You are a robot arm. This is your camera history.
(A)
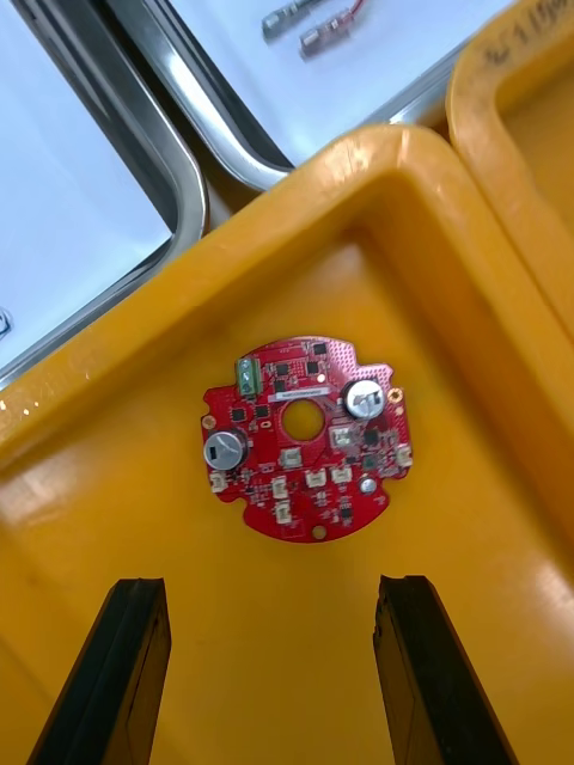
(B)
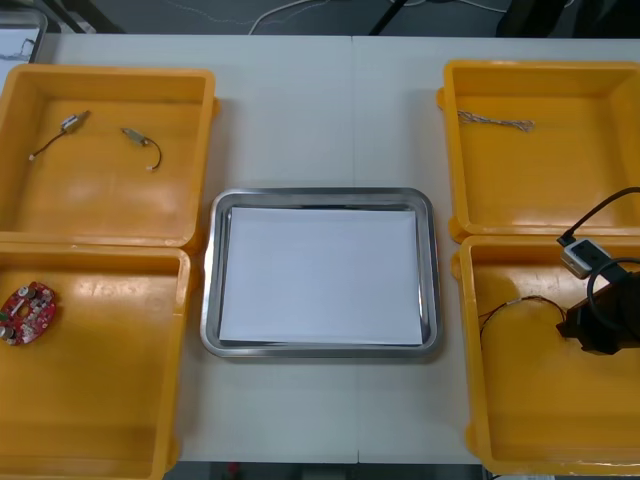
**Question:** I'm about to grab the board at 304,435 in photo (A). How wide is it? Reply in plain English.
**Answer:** 0.090 m, roughly.

